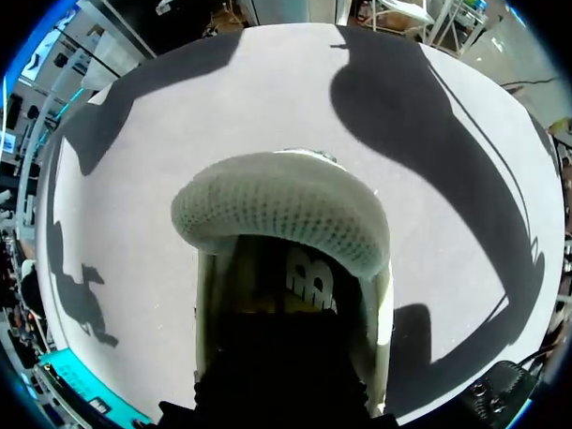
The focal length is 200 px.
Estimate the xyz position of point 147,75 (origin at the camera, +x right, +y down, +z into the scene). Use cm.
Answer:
(-20.6, -21.0, 18.6)

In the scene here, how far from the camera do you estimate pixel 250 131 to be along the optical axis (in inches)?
6.19

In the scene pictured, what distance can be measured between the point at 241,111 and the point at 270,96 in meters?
0.030

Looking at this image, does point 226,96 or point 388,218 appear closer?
point 388,218

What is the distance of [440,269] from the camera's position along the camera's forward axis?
130mm

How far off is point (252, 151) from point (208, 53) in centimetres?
16.8

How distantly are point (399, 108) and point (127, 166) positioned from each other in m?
0.299

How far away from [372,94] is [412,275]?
0.544 feet

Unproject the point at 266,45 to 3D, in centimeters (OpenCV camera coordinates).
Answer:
(-2.1, -19.6, 16.7)

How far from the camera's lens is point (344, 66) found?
0.155 meters

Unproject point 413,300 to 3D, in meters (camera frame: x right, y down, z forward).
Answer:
(0.107, 0.072, 0.131)

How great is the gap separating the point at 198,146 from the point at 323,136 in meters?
0.112

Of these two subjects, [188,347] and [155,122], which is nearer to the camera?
[188,347]

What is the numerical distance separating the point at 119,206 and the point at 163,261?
0.311ft

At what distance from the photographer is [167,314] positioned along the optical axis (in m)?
0.152

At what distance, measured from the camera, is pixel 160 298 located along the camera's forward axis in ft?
0.507

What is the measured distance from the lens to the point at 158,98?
176mm

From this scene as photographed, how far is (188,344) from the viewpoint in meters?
0.147

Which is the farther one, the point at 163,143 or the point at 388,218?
the point at 163,143

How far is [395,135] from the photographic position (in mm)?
144

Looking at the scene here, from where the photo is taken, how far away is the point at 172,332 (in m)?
0.150
